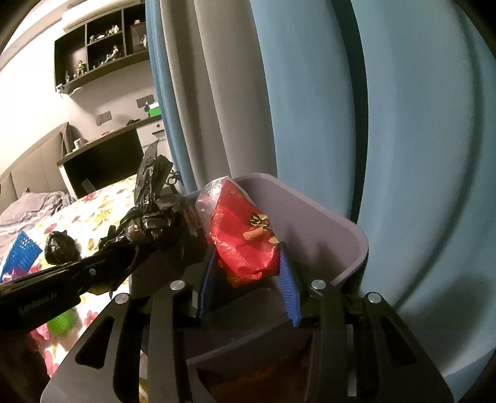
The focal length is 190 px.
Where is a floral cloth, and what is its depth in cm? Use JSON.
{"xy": [86, 220], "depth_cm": 36.2}
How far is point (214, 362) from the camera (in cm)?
9.8
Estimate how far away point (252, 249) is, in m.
0.111
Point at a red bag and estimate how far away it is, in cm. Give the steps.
Pixel: (241, 234)
Edges: (213, 241), (268, 218)
Apparent size = sqrt((268 - 213)**2 + (241 - 218)**2) = 60 px
Physical size ~ 3.9 cm
Distance from the camera = focal length * physical size / apparent size = 190 * 3.9 / 60 = 12.3 cm
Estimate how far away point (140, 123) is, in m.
1.105
